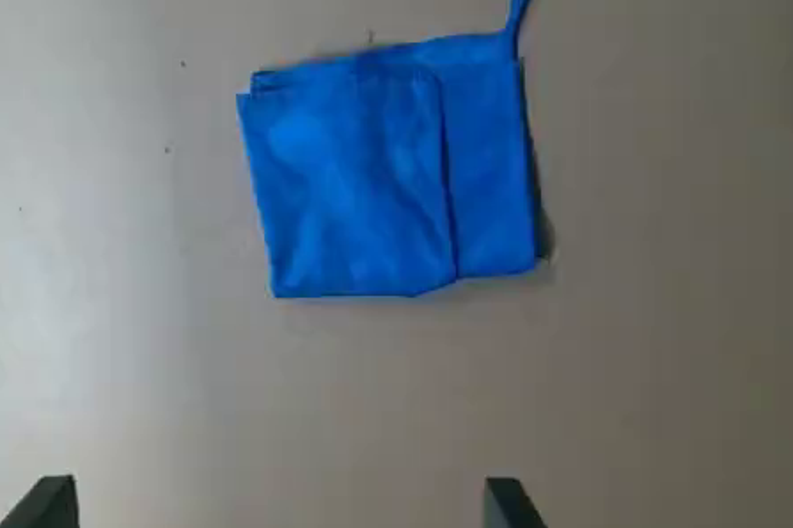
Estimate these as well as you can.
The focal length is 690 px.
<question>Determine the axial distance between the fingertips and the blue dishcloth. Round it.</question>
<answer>27cm</answer>
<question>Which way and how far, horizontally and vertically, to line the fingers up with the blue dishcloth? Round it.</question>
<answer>right: 5cm, then up: 7cm</answer>
